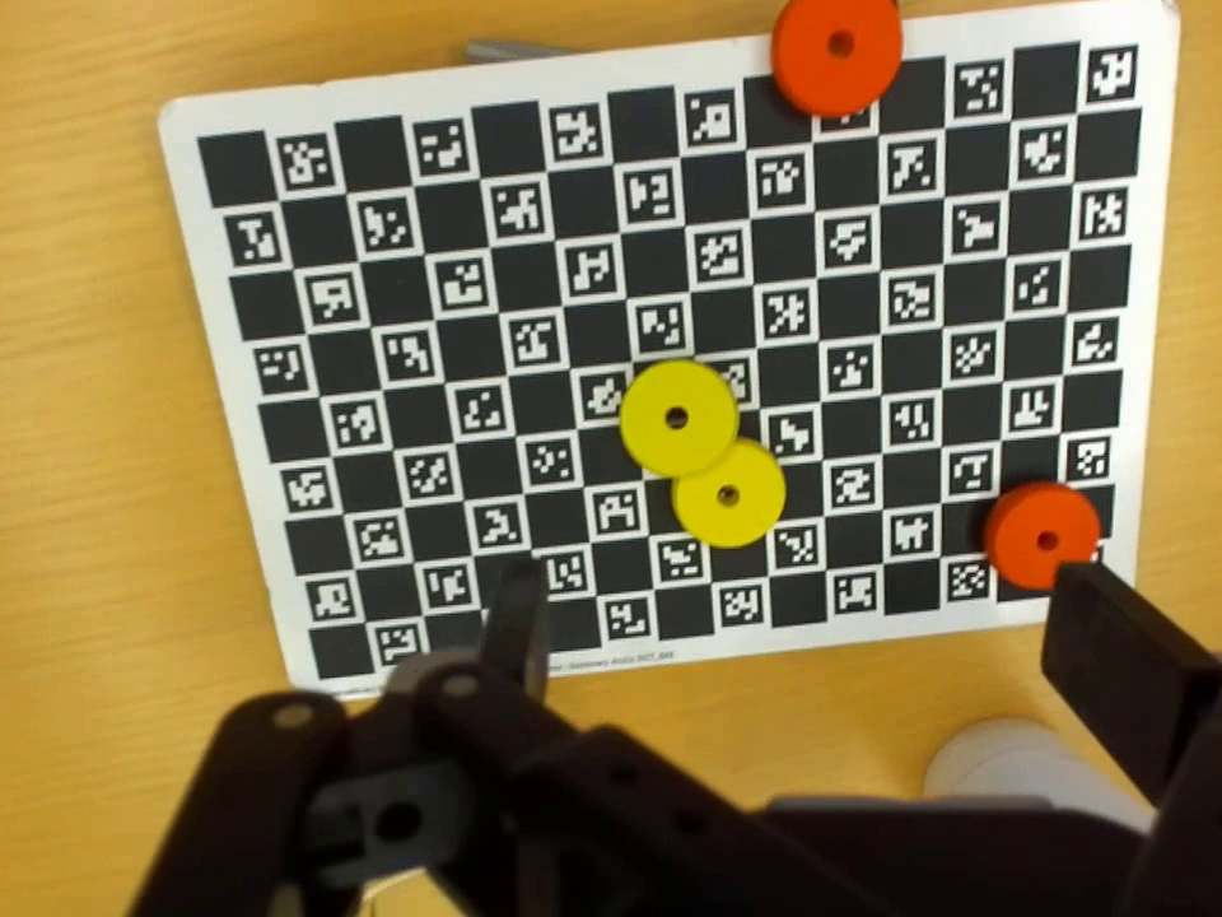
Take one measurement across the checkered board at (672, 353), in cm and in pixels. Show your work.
Physical span ≈ 29.9 cm
Opposite edges: (224, 401), (1156, 302)
Span in the image = √((1156 - 224)² + (401 - 302)²) = 937 px
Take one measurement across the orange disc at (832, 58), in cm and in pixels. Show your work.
Physical span ≈ 3.6 cm
Opposite edges: (773, 58), (900, 58)
Span in the image = 900 - 773 = 127 px
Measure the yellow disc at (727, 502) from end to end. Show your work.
Physical span ≈ 3.6 cm
Opposite edges: (686, 529), (780, 468)
Span in the image = √((780 - 686)² + (529 - 468)²) = 112 px
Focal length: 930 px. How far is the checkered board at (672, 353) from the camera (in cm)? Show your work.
Distance from the camera = focal length × physical span / span in the image = 930 × 29.9 / 937 = 29.7 cm
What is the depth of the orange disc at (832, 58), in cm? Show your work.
Distance from the camera = focal length × physical span / span in the image = 930 × 3.6 / 127 = 26.4 cm
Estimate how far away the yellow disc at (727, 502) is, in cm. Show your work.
Distance from the camera = focal length × physical span / span in the image = 930 × 3.6 / 112 = 29.9 cm
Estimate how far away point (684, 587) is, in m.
0.324
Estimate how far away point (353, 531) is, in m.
0.312
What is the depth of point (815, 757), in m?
0.352
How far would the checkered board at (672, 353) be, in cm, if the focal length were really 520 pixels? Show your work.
Distance from the camera = focal length × physical span / span in the image = 520 × 29.9 / 937 = 16.6 cm
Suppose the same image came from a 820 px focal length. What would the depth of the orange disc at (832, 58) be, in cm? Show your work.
Distance from the camera = focal length × physical span / span in the image = 820 × 3.6 / 127 = 23.2 cm
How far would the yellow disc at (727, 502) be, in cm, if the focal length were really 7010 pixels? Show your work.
Distance from the camera = focal length × physical span / span in the image = 7010 × 3.6 / 112 = 225.3 cm
